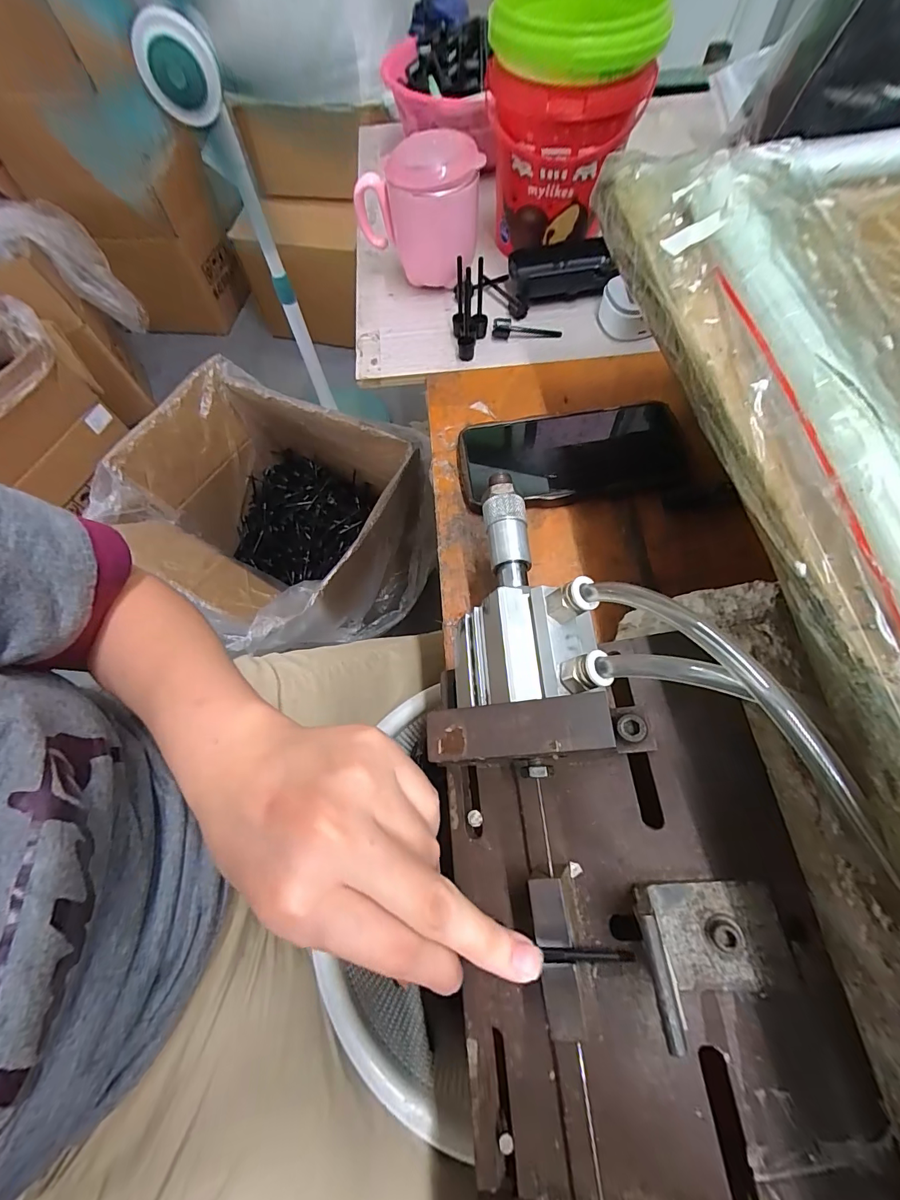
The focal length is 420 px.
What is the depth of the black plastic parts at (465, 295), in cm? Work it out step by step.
Endpoints: (461, 257), (461, 360)
Real size ≈ 8.9 cm
Apparent size = 360 − 257 = 103 px
Depth = focal length × real size ÷ apparent size = 420 × 8.9 ÷ 103 = 36.3 cm
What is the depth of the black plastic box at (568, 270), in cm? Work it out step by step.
Endpoints: (509, 281), (614, 263)
Real size ≈ 10.3 cm
Apparent size = √((614 − 509)² + (281 − 263)²) = 107 px
Depth = focal length × real size ÷ apparent size = 420 × 10.3 ÷ 107 = 40.4 cm
